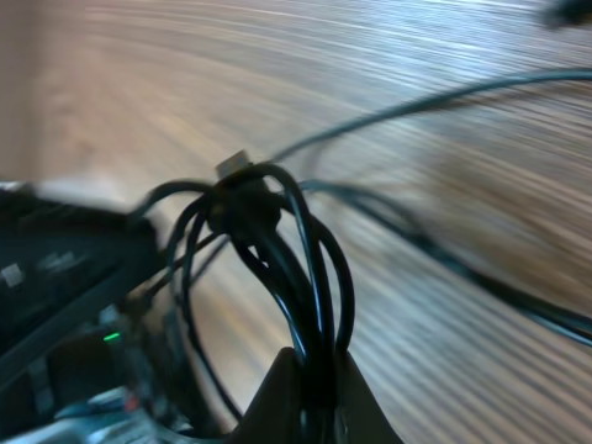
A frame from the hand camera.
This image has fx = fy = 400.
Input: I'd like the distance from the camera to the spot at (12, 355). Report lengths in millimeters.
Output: It's about 127 millimeters away.
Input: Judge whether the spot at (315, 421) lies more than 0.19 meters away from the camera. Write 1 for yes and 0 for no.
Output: 0
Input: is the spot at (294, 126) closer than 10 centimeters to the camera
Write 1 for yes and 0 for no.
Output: 0
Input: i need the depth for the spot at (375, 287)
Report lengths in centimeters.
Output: Estimated at 18.6 centimeters.
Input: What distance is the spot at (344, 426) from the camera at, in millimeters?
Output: Estimated at 61 millimeters.
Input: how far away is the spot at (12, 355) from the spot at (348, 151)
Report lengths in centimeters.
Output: About 14.8 centimeters apart.
